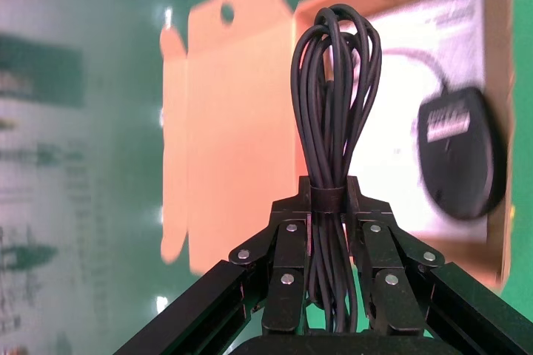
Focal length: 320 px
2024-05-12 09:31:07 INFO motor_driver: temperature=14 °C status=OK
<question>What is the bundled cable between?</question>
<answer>The bundled cable is between the gripper's jaws.</answer>
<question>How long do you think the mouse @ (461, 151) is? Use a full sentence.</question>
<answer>The longest measurement of the mouse @ (461, 151) is around 10.0 centimeters.</answer>
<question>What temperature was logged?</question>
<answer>The logged temperature was 14 °C.</answer>
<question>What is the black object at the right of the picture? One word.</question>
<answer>Mouse</answer>
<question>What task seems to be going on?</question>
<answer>Packing or unpacking a boxed item</answer>
